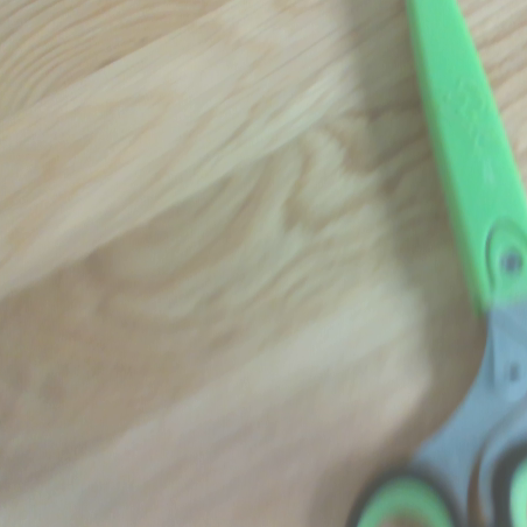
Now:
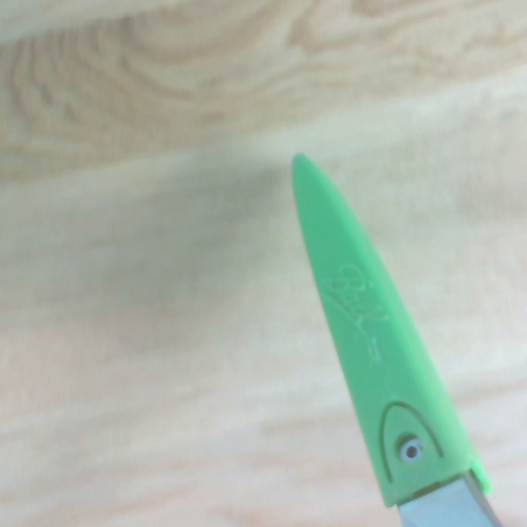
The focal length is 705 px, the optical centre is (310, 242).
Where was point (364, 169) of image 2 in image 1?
[418, 350]
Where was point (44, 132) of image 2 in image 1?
[28, 419]
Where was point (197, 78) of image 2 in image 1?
[194, 301]
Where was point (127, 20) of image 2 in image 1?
[97, 259]
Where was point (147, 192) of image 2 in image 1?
[169, 456]
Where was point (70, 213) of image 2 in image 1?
[81, 512]
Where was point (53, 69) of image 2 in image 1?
[21, 341]
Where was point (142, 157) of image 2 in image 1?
[153, 414]
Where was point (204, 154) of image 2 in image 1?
[226, 388]
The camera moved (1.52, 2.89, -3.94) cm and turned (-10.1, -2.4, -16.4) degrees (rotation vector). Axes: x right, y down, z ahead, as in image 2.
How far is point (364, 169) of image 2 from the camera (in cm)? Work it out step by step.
In image 1: (418, 350)
Lens distortion: small
With the camera's turn undone = (418, 350) rotated by (10.1, 2.4, 16.4) degrees = (429, 257)
Shift in y = 257 - 169 = 88 px
Pixels from centre = 257 - 242 = 15 px
Depth = (focal length · move down - pixels from centre · move ahead) / shift = (705 · 2.89 - 15 · (-3.94)) / 88 = (2037.45 - (-59.1)) / 88 = 2096.55 / 88 = 23.8 cm
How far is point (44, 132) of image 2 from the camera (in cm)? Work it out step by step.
In image 1: (28, 419)
Lens distortion: small
With the camera's turn undone = (28, 419) rotated by (10.1, 2.4, 16.4) degrees = (46, 212)
Shift in y = 212 - 132 = 80 px
Pixels from centre = 212 - 242 = -30 px
Depth = (focal length · move down - pixels from centre · move ahead) / shift = (705 · 2.89 - (-30) · (-3.94)) / 80 = (2037.45 - 118.2) / 80 = 1919.25 / 80 = 24.0 cm
